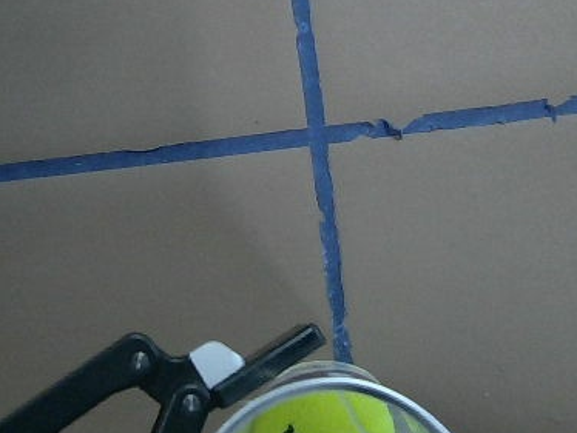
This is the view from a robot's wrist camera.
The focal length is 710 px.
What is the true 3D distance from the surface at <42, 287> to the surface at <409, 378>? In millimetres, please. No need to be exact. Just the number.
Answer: 208
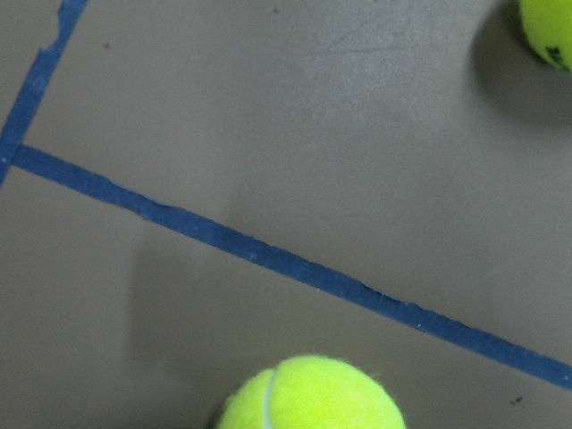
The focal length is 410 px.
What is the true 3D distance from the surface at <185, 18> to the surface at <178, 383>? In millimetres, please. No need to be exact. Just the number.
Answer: 156
